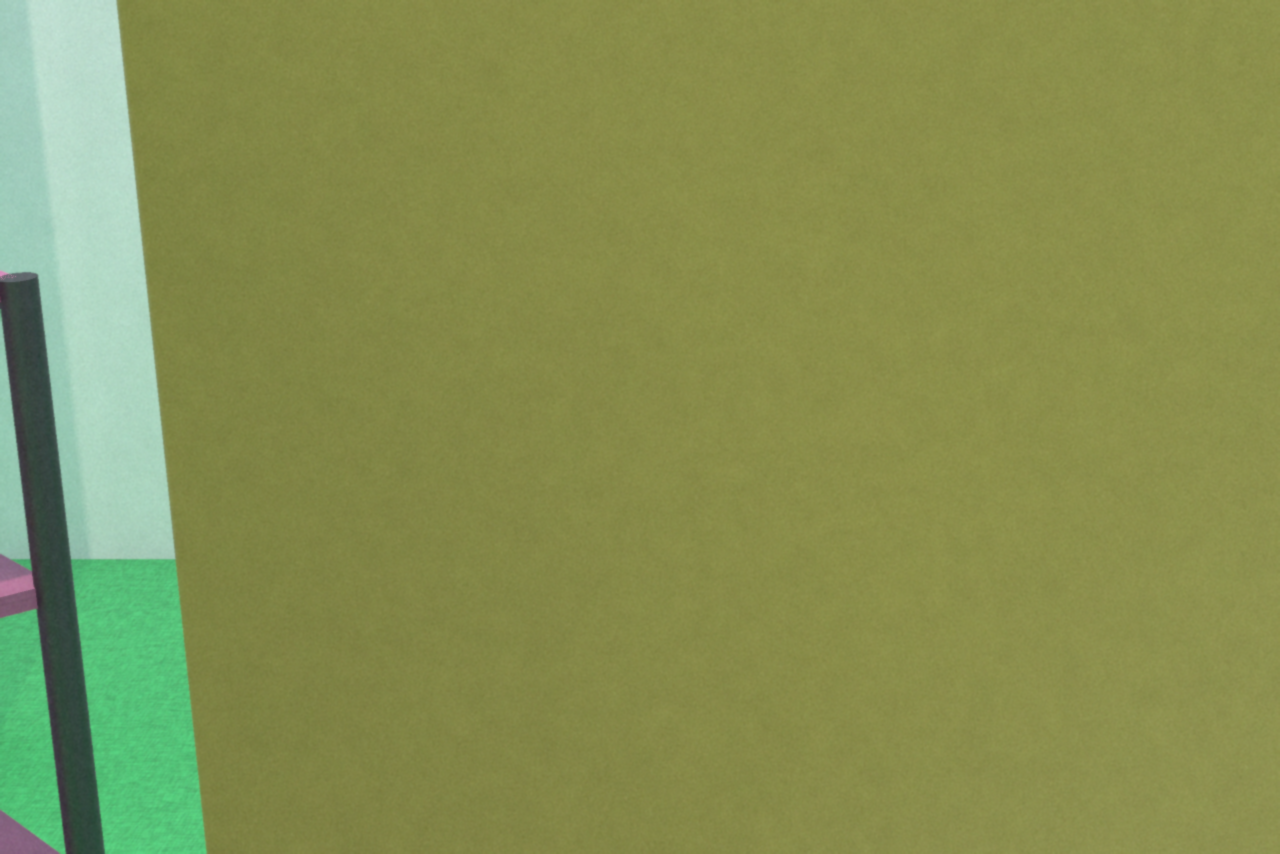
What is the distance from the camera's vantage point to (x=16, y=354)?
1373mm

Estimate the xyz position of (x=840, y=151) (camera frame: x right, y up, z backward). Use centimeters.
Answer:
(1.4, 2.0, -22.0)

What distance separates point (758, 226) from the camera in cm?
22.6

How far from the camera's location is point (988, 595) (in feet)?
0.730

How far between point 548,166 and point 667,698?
43mm

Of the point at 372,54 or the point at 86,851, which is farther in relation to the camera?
the point at 86,851

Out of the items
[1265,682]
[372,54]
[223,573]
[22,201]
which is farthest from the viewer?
[22,201]

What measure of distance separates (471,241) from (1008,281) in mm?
49

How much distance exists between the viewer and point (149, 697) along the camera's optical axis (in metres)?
2.921

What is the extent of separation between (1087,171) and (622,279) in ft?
0.138

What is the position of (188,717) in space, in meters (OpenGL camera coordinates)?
(-0.419, -0.270, -2.865)

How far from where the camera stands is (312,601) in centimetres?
26.6

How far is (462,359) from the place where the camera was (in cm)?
24.8

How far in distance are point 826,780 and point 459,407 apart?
4.3cm

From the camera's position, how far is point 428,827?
26.4 centimetres

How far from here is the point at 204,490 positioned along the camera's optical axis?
0.270 metres

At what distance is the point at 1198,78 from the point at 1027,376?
0.026 meters

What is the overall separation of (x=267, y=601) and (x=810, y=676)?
0.057m

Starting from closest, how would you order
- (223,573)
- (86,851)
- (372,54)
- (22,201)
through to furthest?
1. (372,54)
2. (223,573)
3. (86,851)
4. (22,201)

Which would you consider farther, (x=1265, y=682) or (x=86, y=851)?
(x=86, y=851)

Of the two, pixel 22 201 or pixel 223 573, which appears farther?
pixel 22 201

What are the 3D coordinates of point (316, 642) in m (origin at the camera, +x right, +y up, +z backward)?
(-0.028, -0.019, -0.267)

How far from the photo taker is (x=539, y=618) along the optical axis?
250mm
